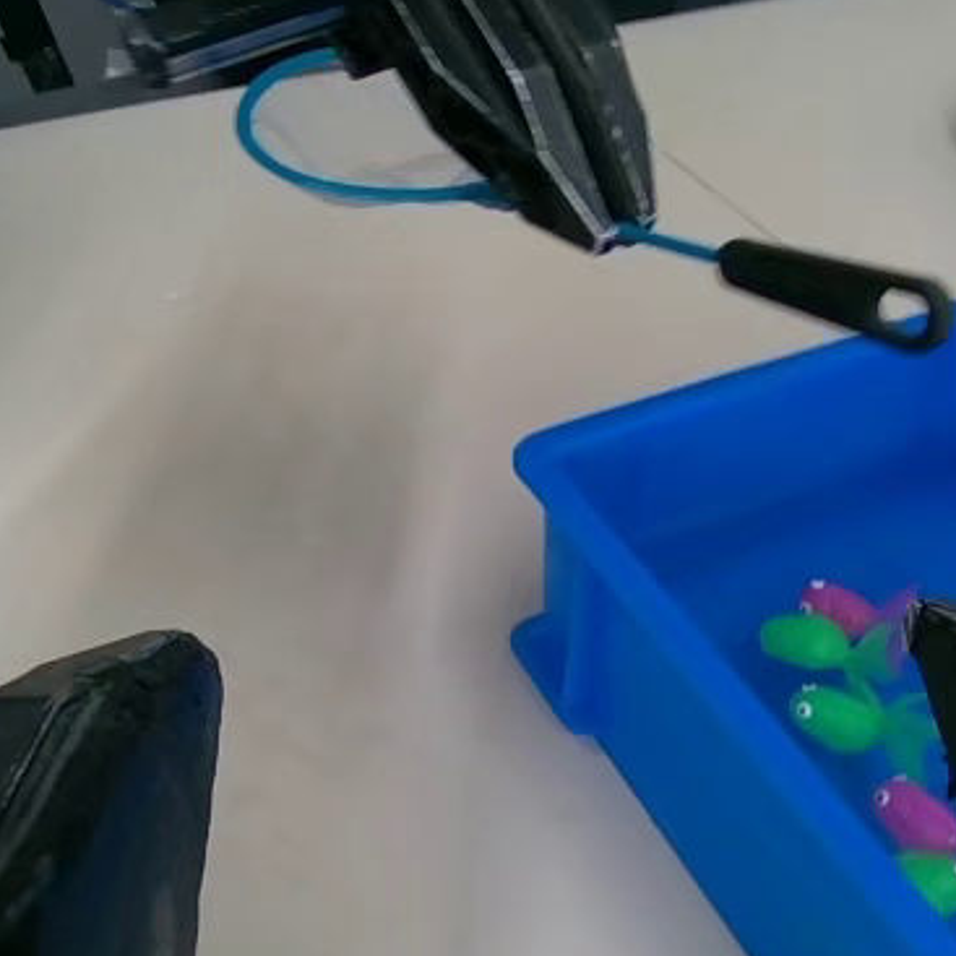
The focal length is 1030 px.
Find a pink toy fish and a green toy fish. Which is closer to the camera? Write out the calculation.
Pink toy fish: pixel (920, 824), depth ~ 25.0 cm
Green toy fish: pixel (806, 642), depth ~ 28.8 cm
Compare the depths: 25.0 < 28.8
Closer to the camera: pink toy fish
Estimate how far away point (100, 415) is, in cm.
38.9
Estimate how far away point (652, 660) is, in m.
0.24
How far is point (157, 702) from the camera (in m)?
0.08
